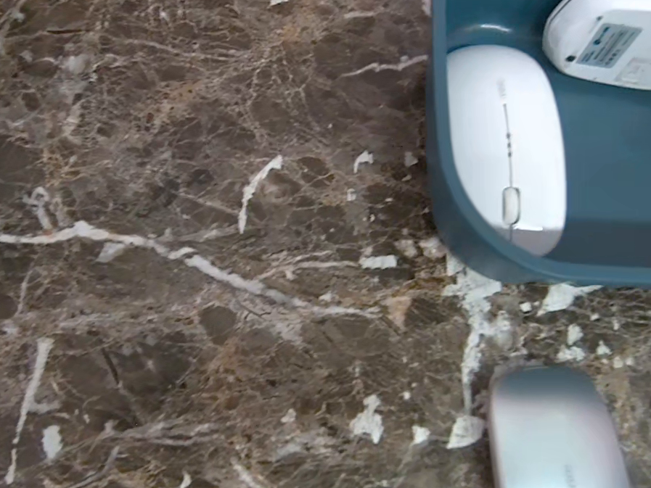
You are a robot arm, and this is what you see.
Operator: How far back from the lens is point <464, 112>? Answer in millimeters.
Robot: ~222 millimeters.
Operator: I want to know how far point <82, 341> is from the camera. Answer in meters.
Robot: ~0.225 meters.
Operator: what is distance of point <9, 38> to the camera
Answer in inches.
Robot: ~10.4 inches.
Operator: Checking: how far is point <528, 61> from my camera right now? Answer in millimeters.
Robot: ~234 millimeters.
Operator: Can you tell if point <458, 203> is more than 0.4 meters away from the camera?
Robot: No.
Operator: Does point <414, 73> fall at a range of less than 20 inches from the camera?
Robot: Yes.
